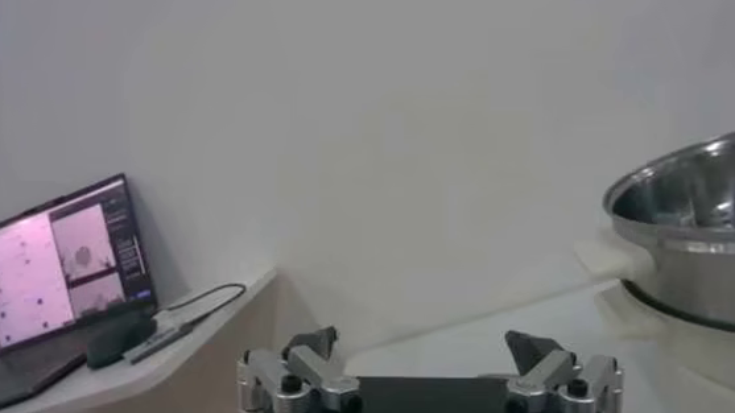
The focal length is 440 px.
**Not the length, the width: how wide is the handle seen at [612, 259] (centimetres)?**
around 4.3 cm

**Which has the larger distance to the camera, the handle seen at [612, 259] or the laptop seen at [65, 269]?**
the laptop

